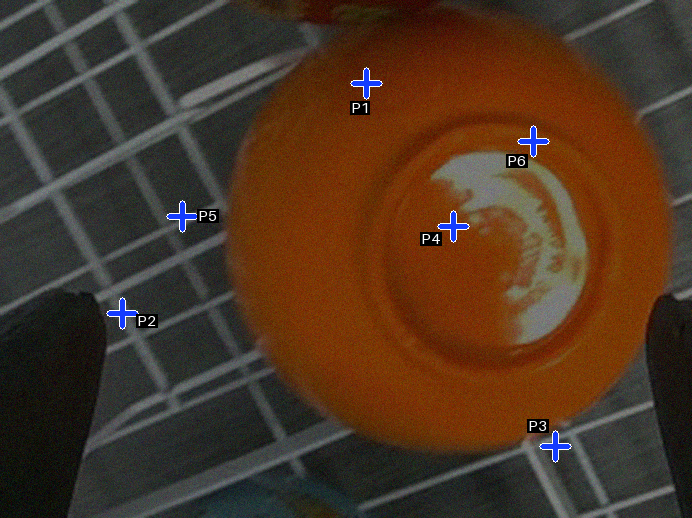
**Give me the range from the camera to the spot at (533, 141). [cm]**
19.6 centimeters

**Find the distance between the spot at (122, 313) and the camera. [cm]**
31.0 centimeters

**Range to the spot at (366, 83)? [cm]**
21.1 centimeters

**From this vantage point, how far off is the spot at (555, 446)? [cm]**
33.0 centimeters

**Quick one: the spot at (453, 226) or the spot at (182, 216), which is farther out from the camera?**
the spot at (182, 216)

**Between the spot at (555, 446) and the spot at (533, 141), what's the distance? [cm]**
16.4 centimeters

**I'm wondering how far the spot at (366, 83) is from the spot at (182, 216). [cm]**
11.1 centimeters

